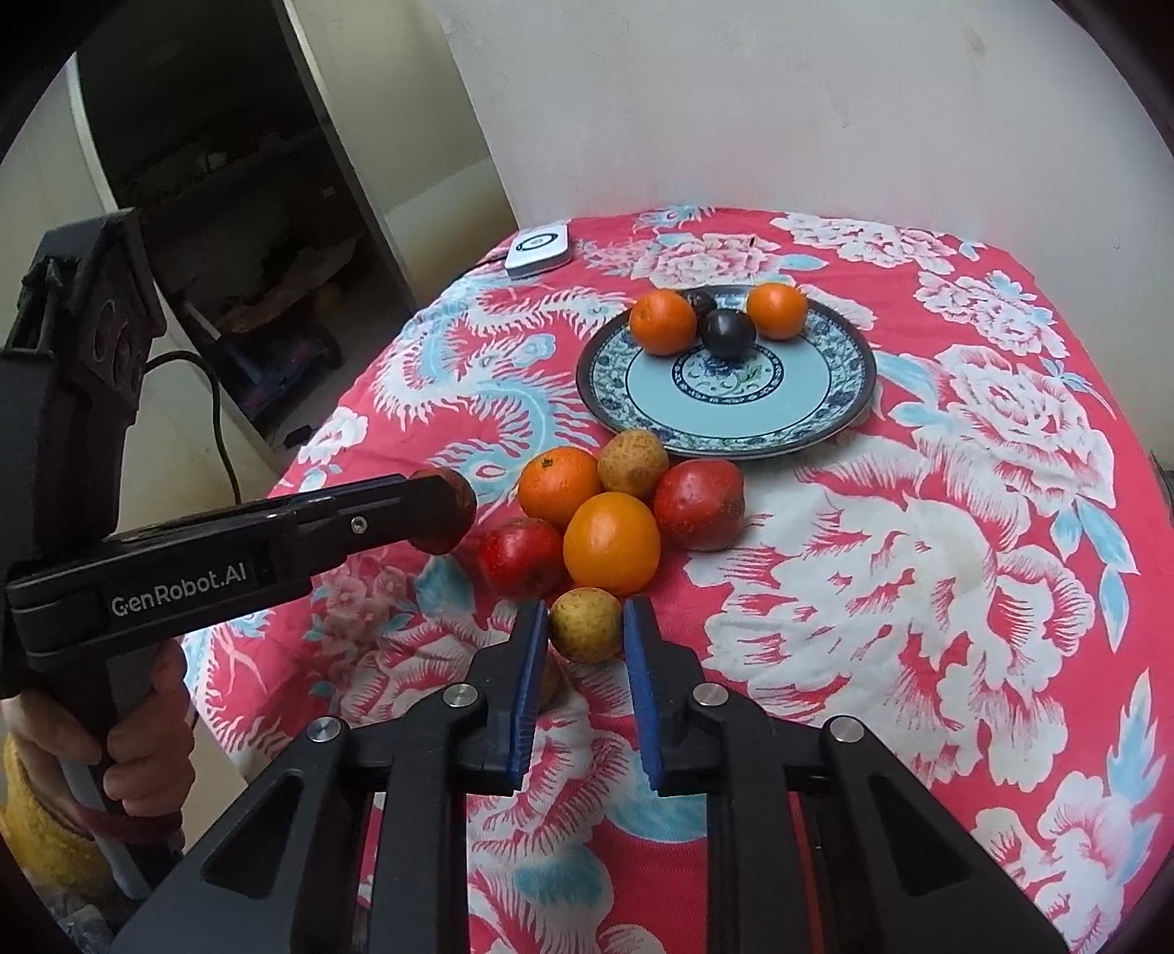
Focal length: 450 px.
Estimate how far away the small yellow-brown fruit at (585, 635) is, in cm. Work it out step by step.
Real span ≈ 2.3 cm
Endpoints: (585, 587), (585, 664)
Apparent span = 664 - 587 = 77 px
Depth = focal length · real span / apparent span = 450 · 2.3 / 77 = 13.4 cm
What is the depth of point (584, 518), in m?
0.148
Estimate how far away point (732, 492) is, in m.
0.140
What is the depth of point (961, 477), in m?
0.140
